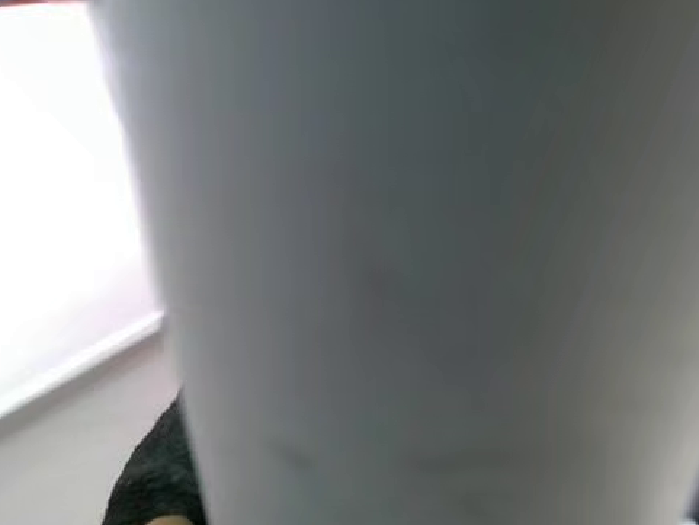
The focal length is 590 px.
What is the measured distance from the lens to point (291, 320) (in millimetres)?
53

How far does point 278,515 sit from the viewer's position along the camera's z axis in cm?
6.2

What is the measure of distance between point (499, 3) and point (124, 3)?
0.103 ft

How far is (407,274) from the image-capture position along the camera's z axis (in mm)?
50

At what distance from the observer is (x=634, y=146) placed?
46 millimetres

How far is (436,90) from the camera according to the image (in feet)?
0.145

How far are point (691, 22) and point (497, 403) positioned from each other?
34 millimetres

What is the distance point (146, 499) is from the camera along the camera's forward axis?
0.068m

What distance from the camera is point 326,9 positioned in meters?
0.043

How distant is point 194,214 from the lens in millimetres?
53

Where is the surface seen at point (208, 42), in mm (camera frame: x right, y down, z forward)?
(-11, -17, 46)

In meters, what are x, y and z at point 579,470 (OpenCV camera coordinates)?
(0.023, 0.021, 0.058)

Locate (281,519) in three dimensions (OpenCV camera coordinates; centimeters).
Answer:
(-0.7, 2.8, 6.2)

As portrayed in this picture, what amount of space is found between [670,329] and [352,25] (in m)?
0.039

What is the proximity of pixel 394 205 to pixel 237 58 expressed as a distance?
0.055ft

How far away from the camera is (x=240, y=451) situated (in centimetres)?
6.1

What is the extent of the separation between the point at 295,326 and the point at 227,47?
2.4 cm
